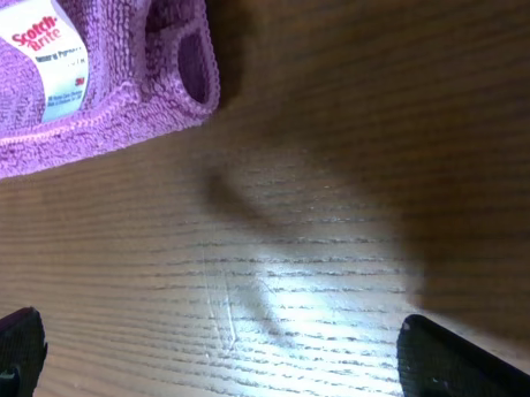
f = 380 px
If this photo were flipped left-to-right, on which side would the white label near (32, 24) appear, left or right? right
Would it be wrong to say the white label near (32, 24) is in the left half of the picture? no
